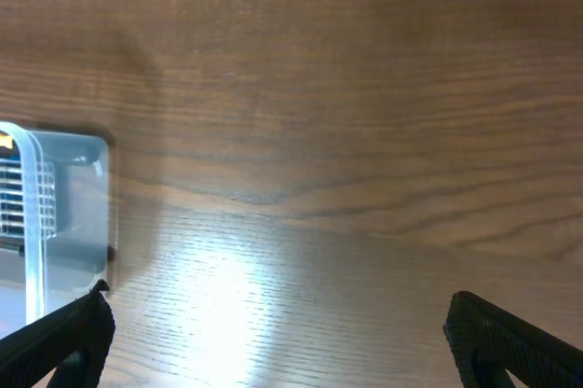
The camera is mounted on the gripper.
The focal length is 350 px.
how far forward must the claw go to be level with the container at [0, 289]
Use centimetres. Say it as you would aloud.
twenty-one centimetres
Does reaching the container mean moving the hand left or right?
left
